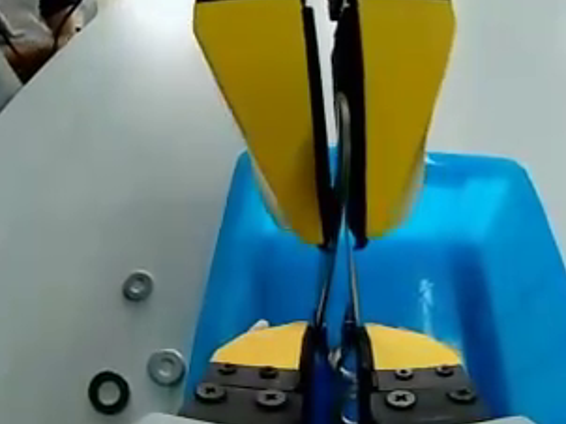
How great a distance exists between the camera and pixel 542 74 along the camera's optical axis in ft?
0.984

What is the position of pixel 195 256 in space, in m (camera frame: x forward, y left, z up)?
(0.189, 0.042, -0.022)

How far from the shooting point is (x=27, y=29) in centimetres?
68.6

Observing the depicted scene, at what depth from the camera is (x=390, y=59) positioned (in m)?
0.068

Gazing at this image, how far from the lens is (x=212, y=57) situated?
68mm

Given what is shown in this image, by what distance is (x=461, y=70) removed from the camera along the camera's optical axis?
0.299 meters

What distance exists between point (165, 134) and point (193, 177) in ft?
0.156

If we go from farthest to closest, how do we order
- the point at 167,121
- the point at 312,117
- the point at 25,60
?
the point at 25,60
the point at 167,121
the point at 312,117

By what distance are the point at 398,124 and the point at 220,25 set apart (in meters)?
0.038

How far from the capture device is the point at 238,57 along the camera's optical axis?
0.067 metres

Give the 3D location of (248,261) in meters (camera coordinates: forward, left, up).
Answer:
(0.159, 0.014, -0.020)

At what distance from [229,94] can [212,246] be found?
13.2cm

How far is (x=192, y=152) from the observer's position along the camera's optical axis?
0.237 meters

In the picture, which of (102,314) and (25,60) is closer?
(102,314)

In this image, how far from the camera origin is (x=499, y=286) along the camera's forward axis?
15.2 cm

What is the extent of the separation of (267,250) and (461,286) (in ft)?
0.301

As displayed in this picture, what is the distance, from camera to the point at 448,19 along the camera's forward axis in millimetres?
66

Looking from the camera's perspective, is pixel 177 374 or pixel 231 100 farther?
pixel 177 374

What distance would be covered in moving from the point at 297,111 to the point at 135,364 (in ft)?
0.445

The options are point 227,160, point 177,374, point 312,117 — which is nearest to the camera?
point 312,117

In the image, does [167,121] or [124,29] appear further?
[124,29]

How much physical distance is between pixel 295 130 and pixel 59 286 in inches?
6.56

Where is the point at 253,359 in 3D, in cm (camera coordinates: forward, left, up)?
(9.6, 0.8, -3.8)
